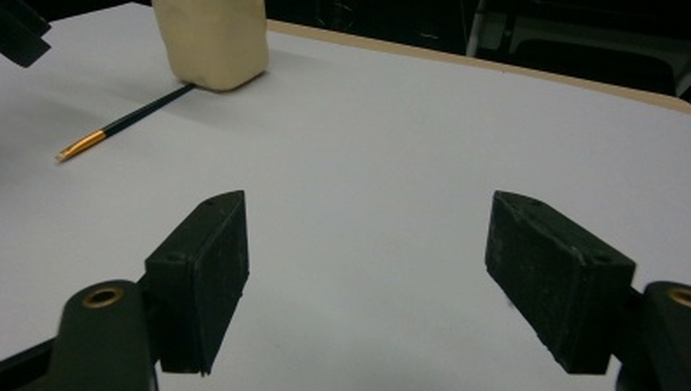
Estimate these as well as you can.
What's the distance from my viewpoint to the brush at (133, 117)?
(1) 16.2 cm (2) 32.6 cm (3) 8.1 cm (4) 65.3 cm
(2) 32.6 cm
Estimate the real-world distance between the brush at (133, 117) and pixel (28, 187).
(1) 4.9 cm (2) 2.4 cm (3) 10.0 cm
(3) 10.0 cm
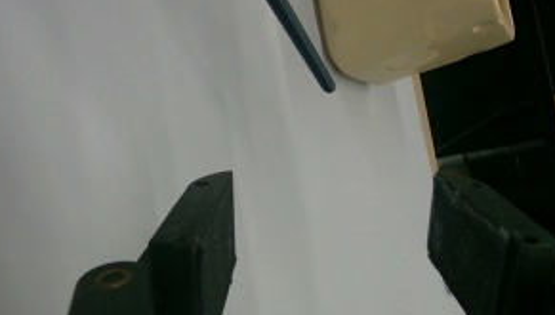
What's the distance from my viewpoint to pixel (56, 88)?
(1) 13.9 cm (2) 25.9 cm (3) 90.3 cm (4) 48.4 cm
(1) 13.9 cm
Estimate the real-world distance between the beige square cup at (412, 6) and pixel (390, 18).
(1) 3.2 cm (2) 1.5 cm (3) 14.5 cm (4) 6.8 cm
(2) 1.5 cm
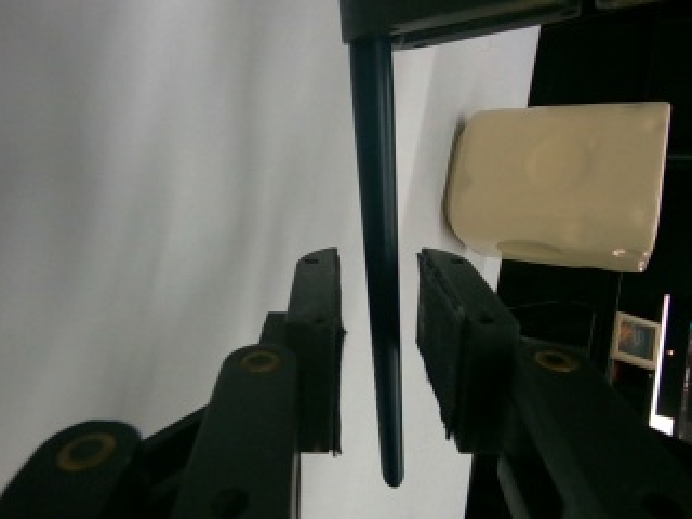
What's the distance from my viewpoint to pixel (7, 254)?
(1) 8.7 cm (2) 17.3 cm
(1) 8.7 cm
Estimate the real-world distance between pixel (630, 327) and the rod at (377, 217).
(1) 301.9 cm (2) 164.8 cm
(2) 164.8 cm
